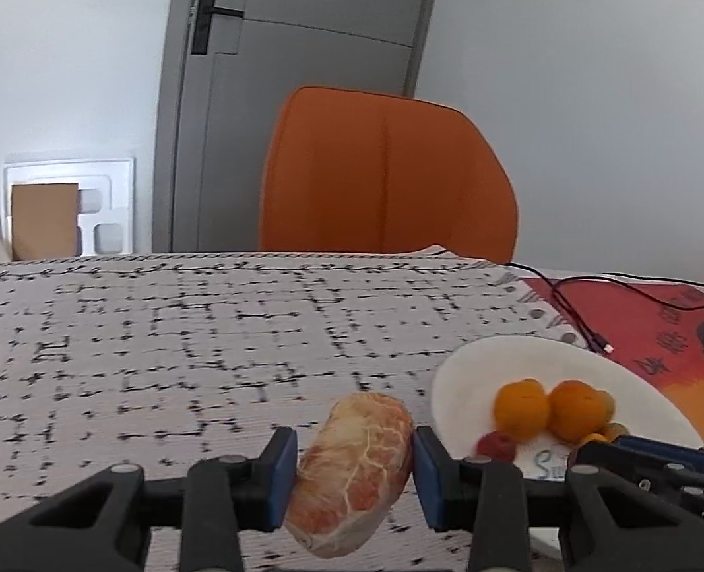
The spot at <255, 190> is how far from the camera?
167.3 cm from the camera.
The spot at <675, 222> is how far from the camera?
79.9 cm from the camera.
The spot at <181, 397> is how far from the camera?
28.0 cm from the camera.
The spot at <110, 103> is how far from the camera?
136.3 cm from the camera.
